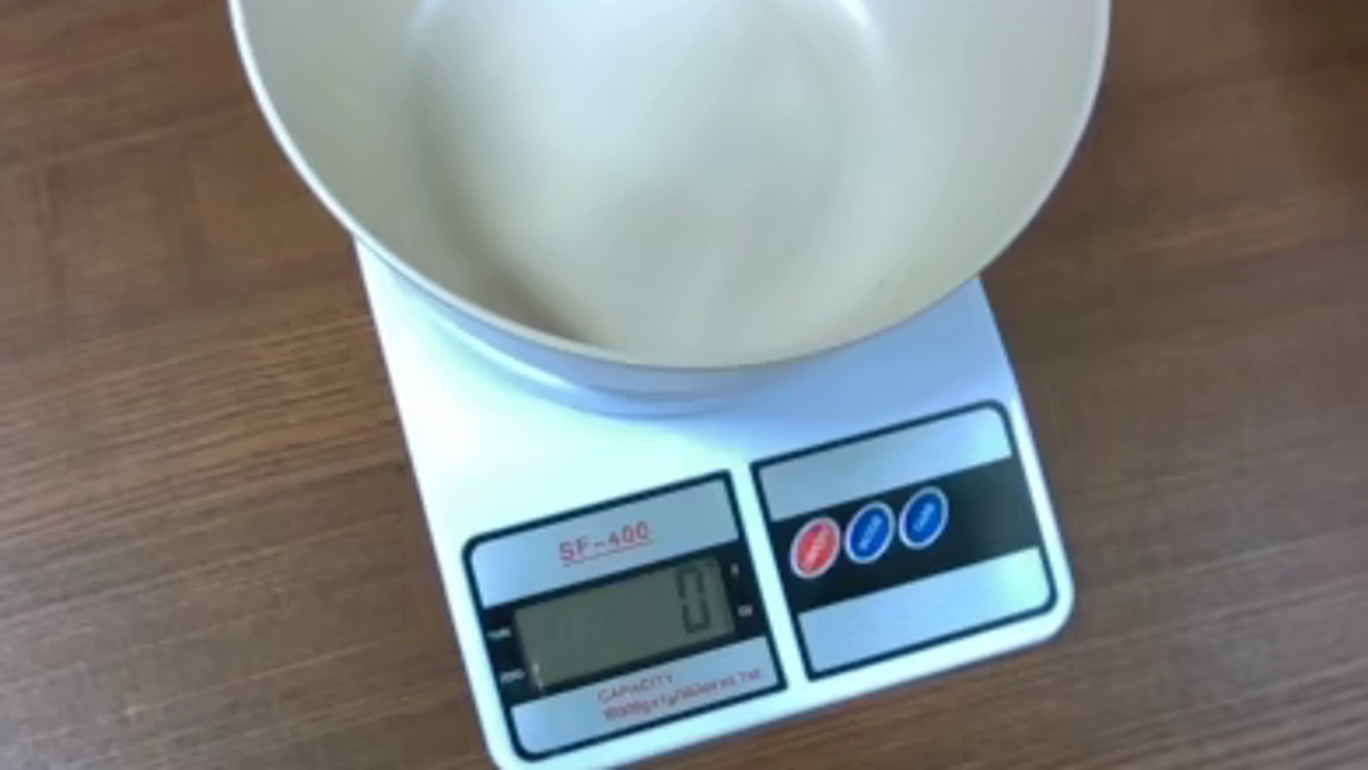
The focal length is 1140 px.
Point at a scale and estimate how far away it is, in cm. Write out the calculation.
Position in the image: (722, 565)
Opposite edges: (431, 527), (1009, 371)
Size in pixels = √((1009 − 431)² + (527 − 371)²) = 599 px
Real size ≈ 15.0 cm
Depth = focal length × real size / size in pixels = 1140 × 15.0 / 599 = 28.5 cm
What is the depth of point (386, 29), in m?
0.26
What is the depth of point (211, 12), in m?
0.31
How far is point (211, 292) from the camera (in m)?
0.30
